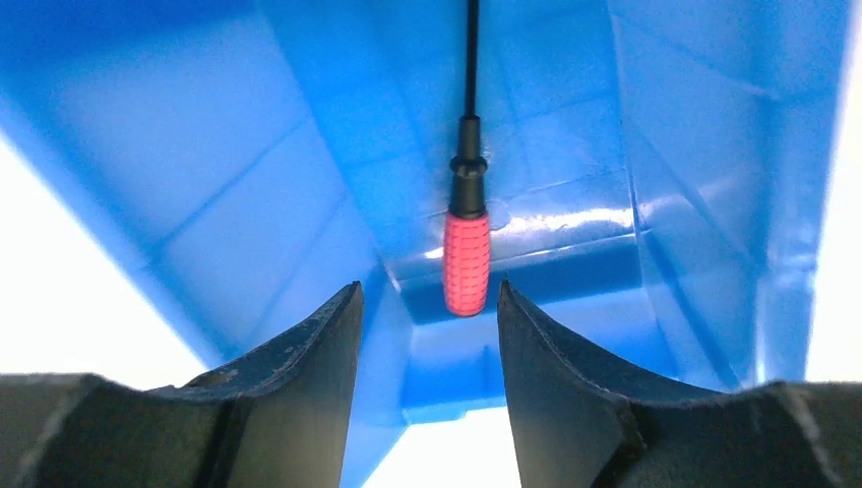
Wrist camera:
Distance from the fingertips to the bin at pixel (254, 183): 7.1 cm.
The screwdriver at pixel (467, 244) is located 5.4 cm from the end effector's fingertips.
